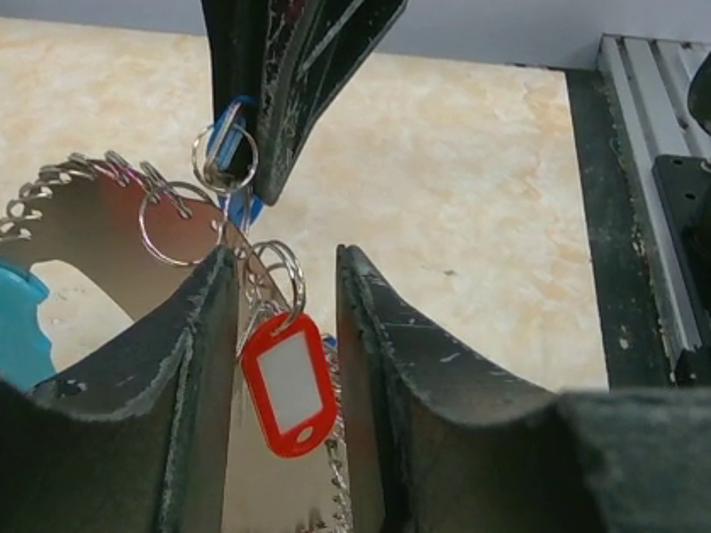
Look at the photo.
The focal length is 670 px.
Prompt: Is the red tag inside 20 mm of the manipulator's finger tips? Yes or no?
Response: No.

